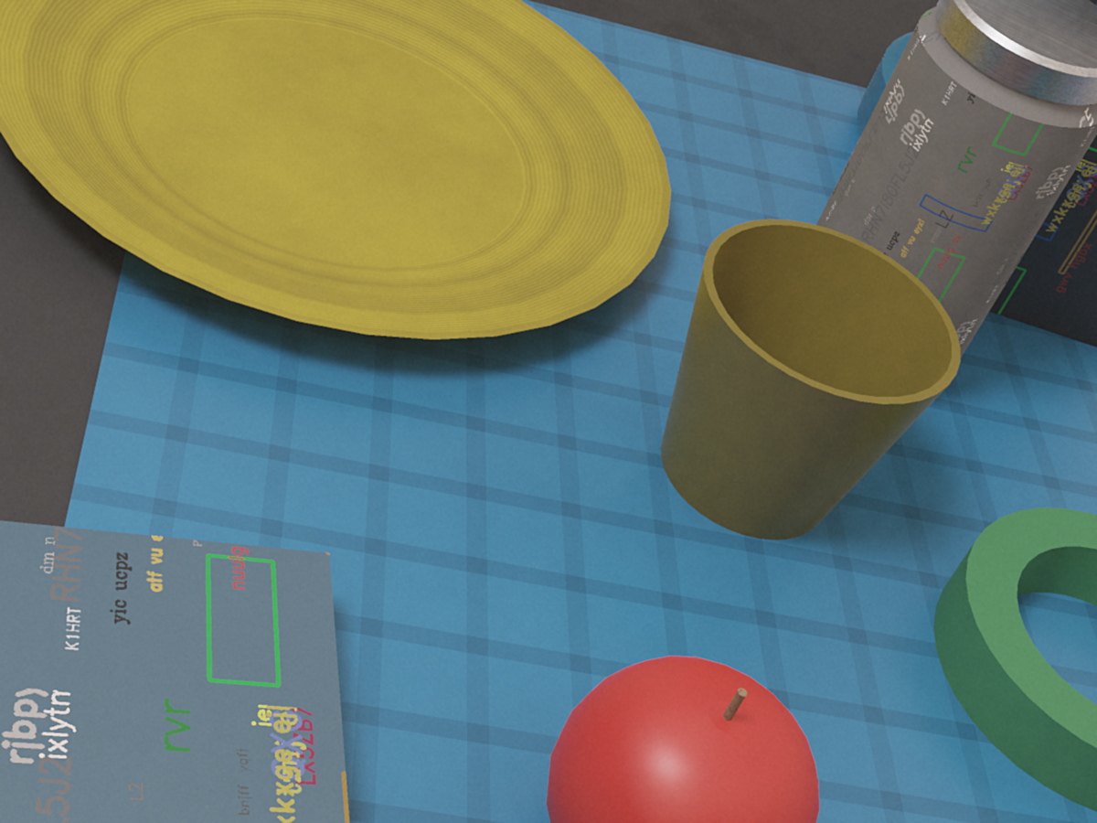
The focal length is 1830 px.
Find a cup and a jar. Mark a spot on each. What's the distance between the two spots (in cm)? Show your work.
Cup: pixel (775, 419), depth ≈ 56.1 cm
Jar: pixel (973, 145), depth ≈ 60.6 cm
Difference across the image ≈ 11.5 cm
Depth difference = 60.6 - 56.1 = 4.5 cm
Total distance = √(difference across the image² + depth difference²) = √(11.5² + 4.5²) = 12.3 cm
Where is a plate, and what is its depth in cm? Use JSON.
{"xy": [343, 154], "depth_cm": 68.5}
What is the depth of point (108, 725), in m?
0.448
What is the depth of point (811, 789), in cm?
46.1
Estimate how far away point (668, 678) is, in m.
0.463
